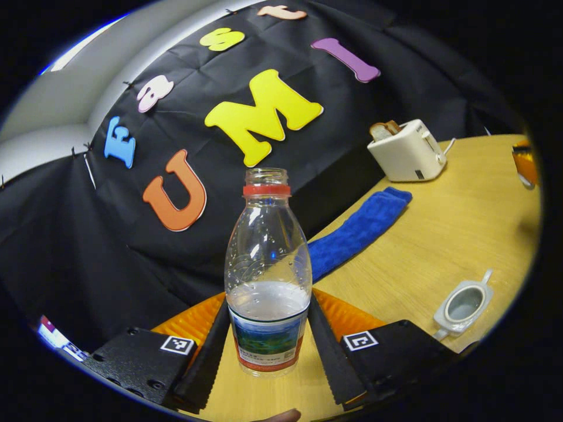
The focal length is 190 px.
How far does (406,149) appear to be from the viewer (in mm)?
366

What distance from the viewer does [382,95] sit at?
18.98 inches

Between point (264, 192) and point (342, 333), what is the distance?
0.326 ft

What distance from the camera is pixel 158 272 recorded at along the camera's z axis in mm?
633

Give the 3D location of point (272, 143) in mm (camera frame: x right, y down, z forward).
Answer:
(-26, -236, 541)

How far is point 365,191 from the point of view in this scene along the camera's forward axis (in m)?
0.569

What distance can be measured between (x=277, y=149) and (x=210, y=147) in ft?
0.741

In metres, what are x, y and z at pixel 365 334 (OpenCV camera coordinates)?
(0.043, 0.068, 0.065)

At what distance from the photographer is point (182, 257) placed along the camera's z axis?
1.979 feet

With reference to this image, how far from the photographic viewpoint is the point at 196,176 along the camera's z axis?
22.44 inches

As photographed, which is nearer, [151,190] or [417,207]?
[417,207]

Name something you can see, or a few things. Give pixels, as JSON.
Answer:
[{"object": "water bottle", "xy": [267, 275]}]

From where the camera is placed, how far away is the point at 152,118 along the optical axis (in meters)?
0.555

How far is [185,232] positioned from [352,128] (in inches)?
27.37

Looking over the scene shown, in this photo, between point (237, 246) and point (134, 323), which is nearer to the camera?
point (237, 246)

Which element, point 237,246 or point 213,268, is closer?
point 237,246

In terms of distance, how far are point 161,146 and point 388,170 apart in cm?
81.5

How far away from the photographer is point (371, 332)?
0.066m
